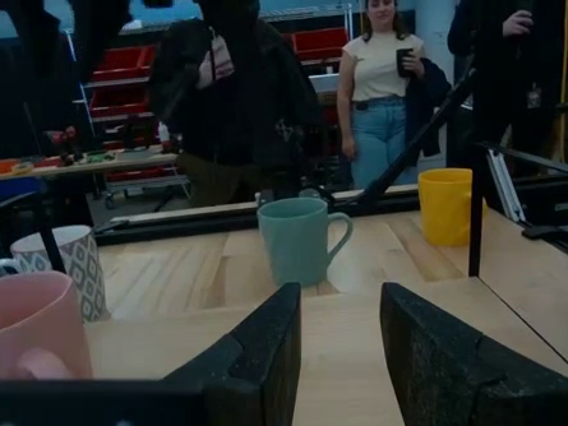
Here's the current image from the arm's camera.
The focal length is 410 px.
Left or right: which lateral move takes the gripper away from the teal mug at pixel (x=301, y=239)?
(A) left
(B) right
(B) right
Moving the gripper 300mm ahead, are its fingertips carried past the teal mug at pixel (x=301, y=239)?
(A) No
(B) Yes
(A) No
